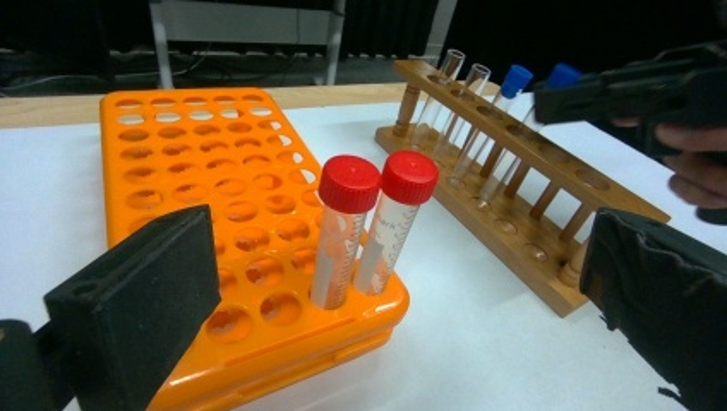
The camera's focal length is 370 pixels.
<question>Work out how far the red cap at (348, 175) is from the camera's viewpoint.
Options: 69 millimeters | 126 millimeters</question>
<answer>126 millimeters</answer>
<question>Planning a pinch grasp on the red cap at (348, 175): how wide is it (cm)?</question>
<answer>1.9 centimeters</answer>
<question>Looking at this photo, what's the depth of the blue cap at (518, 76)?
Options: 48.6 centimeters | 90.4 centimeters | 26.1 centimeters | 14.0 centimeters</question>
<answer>26.1 centimeters</answer>
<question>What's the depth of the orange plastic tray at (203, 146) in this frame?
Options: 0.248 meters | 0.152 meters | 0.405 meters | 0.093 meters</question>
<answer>0.248 meters</answer>
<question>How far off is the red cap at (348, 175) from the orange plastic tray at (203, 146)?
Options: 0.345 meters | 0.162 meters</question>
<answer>0.162 meters</answer>
